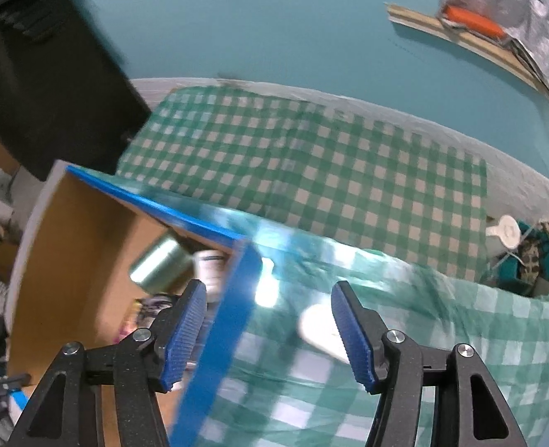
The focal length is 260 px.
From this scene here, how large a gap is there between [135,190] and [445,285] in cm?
38.8

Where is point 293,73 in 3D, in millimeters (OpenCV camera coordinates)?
(59, -433, 646)

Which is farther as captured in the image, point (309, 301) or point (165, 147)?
point (165, 147)

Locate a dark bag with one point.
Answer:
(30, 90)

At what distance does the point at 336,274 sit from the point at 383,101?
59.4 cm

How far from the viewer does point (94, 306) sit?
0.262 meters

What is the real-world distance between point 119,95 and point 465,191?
1338 millimetres

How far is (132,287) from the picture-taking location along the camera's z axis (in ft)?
0.862

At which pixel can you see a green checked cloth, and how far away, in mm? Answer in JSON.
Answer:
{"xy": [320, 169], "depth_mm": 647}

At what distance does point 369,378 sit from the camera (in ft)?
0.212

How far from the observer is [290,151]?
665 millimetres

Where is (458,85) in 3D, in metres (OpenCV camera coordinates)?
(0.453, -0.332, 0.433)

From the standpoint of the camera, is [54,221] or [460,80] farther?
[460,80]

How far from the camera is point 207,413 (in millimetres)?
203

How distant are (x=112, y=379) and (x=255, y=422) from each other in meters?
0.207

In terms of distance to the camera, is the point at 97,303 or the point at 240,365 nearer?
the point at 240,365

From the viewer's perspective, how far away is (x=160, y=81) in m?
0.852

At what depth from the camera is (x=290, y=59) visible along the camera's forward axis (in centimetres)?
59.9

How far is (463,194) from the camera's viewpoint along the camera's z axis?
1.857 ft
